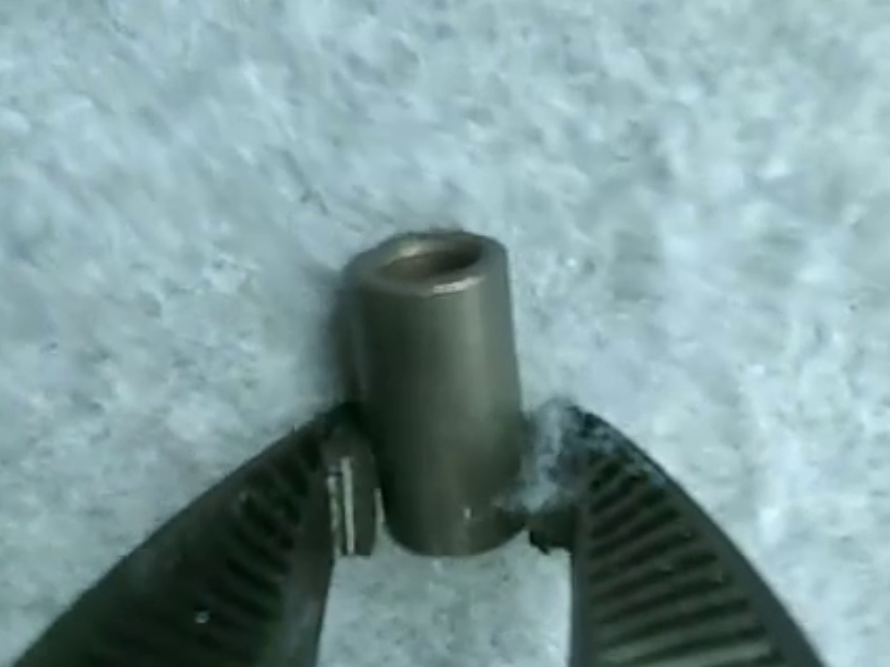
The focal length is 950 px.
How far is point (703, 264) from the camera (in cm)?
11.1
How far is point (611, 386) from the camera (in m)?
0.117
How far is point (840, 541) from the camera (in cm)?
12.6
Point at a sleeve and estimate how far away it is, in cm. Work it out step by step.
Pixel: (434, 390)
Opposite edges: (415, 232), (450, 554)
Apparent span = sqrt((450 - 415)^2 + (554 - 232)^2) = 324 px
True span: about 3.8 cm
Distance = focal length * true span / apparent span = 950 * 3.8 / 324 = 11.1 cm
